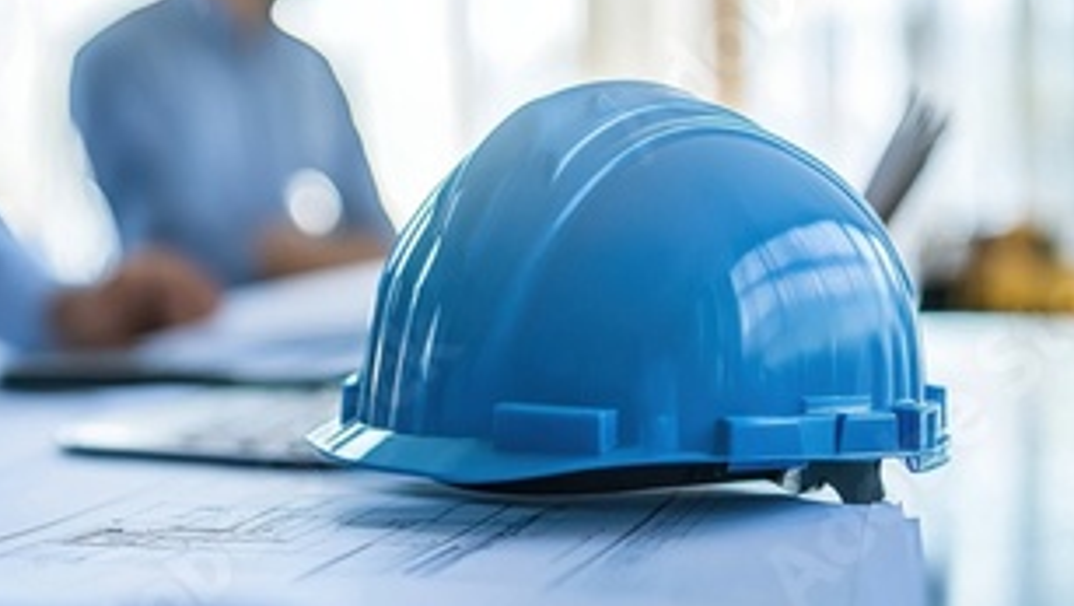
1. Quick check: width of the blue hard hat at [638, 313]? Use meters.
0.24 meters
